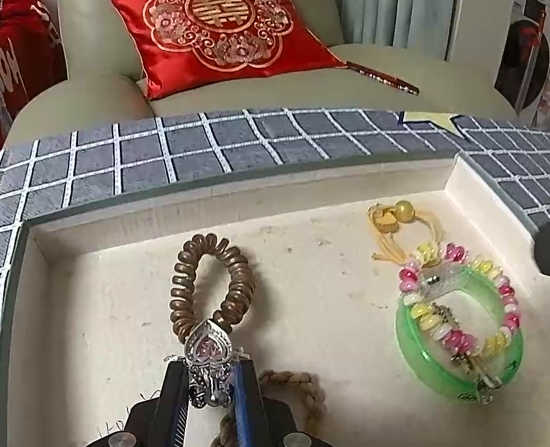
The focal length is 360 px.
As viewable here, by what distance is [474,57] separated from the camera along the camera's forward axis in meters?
0.907

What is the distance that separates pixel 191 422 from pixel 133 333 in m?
0.051

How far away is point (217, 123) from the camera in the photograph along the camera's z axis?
1.022 feet

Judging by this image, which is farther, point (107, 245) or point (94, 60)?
point (94, 60)

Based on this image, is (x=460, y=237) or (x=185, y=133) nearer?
(x=460, y=237)

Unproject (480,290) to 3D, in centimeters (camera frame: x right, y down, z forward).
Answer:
(11.7, 3.2, 17.9)

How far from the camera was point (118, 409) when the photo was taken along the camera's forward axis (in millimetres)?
123

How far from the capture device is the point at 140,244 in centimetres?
19.3

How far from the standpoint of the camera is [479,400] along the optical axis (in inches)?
5.01

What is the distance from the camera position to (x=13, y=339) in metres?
0.116

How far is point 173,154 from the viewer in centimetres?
27.6

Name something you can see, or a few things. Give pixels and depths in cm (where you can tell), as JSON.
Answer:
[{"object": "silver heart brooch", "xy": [207, 355], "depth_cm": 12.1}, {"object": "brown braided cord", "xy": [297, 389]}, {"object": "red cushion", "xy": [213, 20], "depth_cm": 65.1}, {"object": "shallow cream tray", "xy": [101, 323], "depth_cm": 15.3}, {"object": "brown bead bracelet", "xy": [213, 284]}]

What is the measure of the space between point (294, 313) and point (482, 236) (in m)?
0.158

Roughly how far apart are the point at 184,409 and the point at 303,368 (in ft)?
0.228

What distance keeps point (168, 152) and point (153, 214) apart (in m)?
0.105

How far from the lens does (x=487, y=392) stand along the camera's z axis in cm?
12.6

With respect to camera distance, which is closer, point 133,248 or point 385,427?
point 385,427

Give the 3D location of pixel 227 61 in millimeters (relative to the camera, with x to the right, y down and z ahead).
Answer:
(-80, -315, 648)
